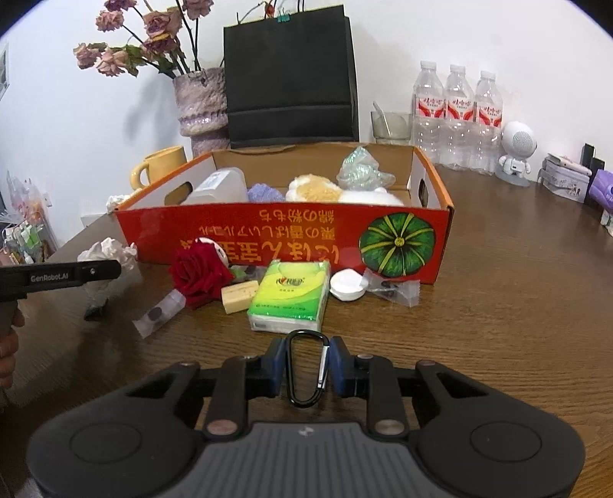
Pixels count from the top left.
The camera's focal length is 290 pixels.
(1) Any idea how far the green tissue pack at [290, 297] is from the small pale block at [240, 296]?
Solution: A straight line from the green tissue pack at [290, 297] to the small pale block at [240, 296] would be 1.8 inches long.
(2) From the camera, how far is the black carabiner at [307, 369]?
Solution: The distance between the camera and the black carabiner at [307, 369] comes out to 6.7 inches.
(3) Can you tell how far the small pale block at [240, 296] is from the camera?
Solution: The small pale block at [240, 296] has a depth from the camera of 8.6 inches.
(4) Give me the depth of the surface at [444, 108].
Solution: Judging by eye, the surface at [444, 108] is 17.4 inches from the camera.
